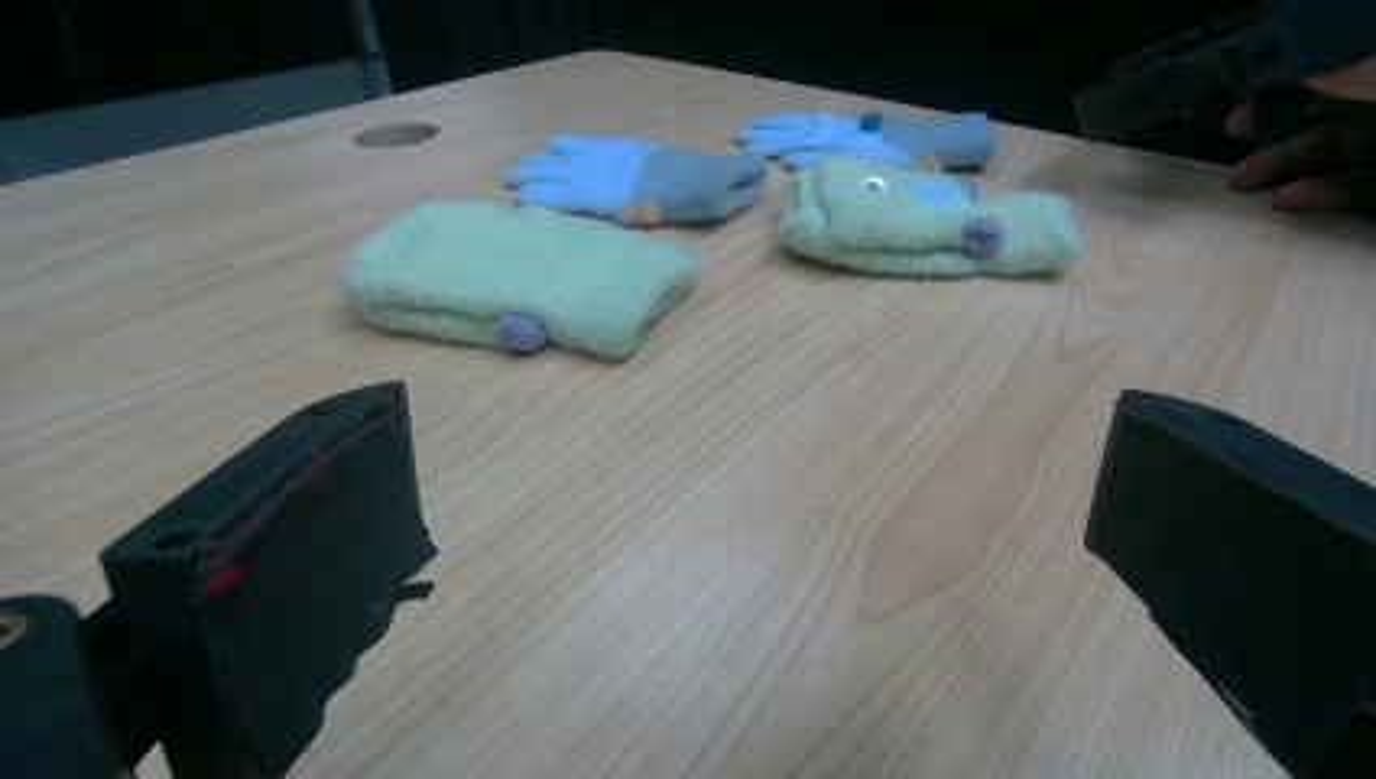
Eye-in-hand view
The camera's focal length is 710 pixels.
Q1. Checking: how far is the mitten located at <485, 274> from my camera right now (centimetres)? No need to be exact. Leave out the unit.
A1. 23

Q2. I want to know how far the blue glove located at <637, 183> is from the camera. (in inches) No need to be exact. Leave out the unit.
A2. 13

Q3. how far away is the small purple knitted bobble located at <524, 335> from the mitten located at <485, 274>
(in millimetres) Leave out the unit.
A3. 28

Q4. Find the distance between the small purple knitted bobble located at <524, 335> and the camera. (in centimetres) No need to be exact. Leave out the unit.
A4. 22

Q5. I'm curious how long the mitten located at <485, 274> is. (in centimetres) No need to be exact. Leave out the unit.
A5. 11

